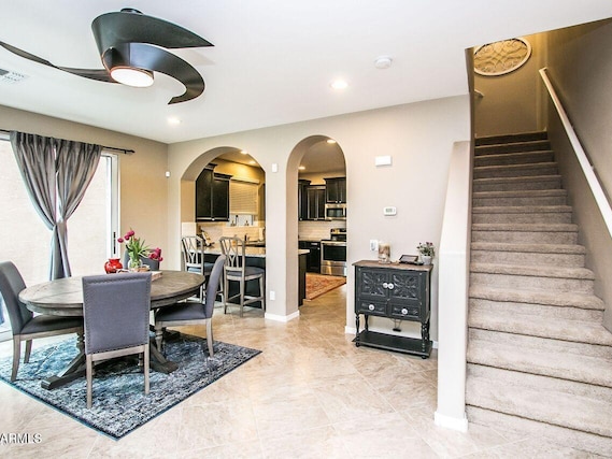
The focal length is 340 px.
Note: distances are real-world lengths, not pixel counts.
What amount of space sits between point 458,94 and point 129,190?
4.55 meters

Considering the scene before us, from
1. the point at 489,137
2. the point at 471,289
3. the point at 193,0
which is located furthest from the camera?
the point at 489,137

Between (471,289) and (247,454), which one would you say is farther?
(471,289)

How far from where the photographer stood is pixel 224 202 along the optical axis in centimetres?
677

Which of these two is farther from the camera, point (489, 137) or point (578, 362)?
point (489, 137)

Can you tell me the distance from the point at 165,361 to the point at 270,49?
2.76 m

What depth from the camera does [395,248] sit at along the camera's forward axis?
3.76 meters

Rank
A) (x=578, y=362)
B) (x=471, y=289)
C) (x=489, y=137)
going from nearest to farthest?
(x=578, y=362), (x=471, y=289), (x=489, y=137)

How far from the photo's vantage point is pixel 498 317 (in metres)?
2.66

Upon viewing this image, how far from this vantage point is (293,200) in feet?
15.3

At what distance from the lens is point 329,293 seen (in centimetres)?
623

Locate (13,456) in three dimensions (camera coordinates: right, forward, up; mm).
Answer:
(-1677, 1952, -1302)

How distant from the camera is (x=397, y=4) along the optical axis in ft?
6.40

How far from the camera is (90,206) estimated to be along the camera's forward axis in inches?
185

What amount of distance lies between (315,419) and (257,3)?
2646 millimetres

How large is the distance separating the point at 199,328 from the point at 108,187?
247cm

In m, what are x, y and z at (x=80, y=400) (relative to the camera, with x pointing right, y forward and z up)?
(-1.67, 2.51, -1.27)

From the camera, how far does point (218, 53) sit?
2530mm

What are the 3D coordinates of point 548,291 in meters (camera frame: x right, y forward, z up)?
(1.98, 2.73, -0.51)

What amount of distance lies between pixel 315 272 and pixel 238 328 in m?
4.52

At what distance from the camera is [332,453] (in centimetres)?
198

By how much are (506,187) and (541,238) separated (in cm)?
91

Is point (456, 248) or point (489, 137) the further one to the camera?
point (489, 137)
